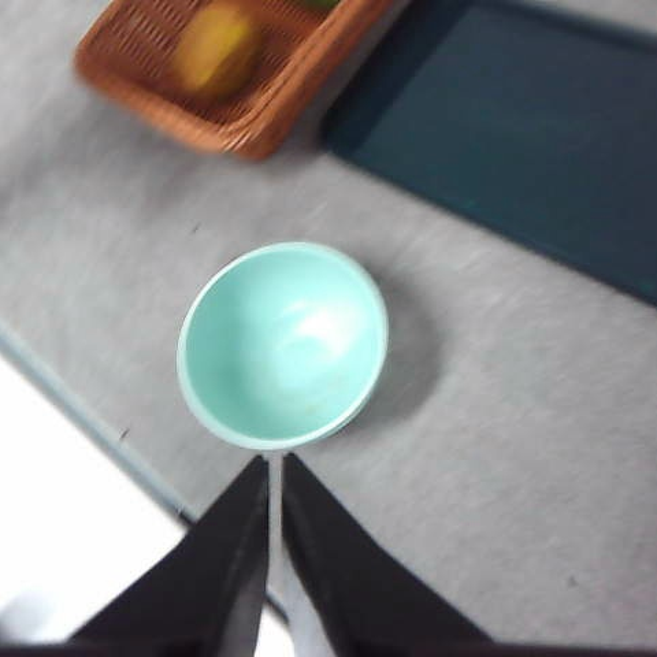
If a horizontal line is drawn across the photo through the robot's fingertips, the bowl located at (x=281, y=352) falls above it.
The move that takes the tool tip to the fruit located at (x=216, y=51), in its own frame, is 1.6 in left, 3.8 in up and 14.8 in forward.
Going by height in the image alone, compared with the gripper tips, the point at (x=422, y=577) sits lower.
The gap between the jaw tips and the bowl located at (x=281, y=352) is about 10.6 in.
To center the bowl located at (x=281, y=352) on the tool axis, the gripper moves 0.2 in right and 3.4 in down.
